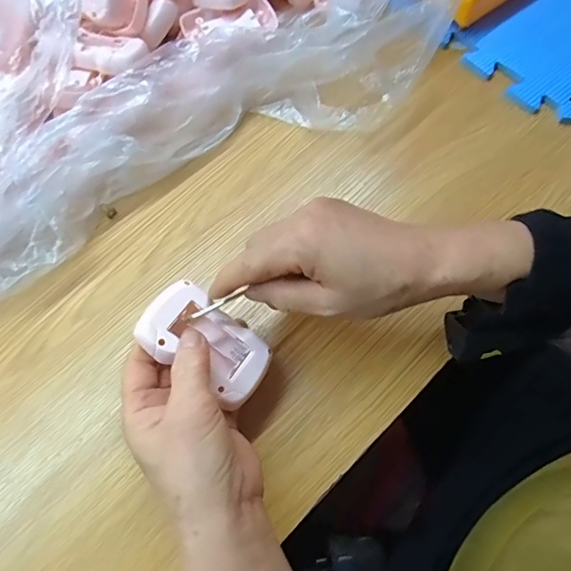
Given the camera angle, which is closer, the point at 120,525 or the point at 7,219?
the point at 120,525

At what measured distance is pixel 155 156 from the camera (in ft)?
1.259

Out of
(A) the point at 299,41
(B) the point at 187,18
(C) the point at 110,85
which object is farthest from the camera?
(B) the point at 187,18

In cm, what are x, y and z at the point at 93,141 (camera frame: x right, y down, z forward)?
(-15.0, -11.2, 35.7)

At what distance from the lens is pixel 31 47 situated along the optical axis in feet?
1.242

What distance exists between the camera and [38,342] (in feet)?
1.178

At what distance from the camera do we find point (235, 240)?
39.3 cm

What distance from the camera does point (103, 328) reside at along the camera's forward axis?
366 millimetres

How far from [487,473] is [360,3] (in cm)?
46.4

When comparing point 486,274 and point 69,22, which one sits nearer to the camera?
point 486,274

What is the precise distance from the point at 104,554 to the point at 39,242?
22.4 cm

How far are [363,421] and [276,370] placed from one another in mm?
73

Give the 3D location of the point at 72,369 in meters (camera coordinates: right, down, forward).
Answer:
(-0.164, 0.065, 0.353)

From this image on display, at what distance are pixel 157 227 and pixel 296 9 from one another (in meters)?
0.292

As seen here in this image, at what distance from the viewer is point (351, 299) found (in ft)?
0.837

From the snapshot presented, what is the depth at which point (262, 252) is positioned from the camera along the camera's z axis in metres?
0.262

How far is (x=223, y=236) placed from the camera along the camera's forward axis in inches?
15.50

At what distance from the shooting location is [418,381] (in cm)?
33.4

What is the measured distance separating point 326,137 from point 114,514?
34.8 centimetres

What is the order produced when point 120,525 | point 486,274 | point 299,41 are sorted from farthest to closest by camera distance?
point 299,41
point 120,525
point 486,274

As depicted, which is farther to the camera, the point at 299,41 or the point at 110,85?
the point at 299,41

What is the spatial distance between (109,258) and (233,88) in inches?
7.41

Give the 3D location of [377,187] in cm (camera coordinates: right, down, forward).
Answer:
(8.1, -8.6, 40.0)
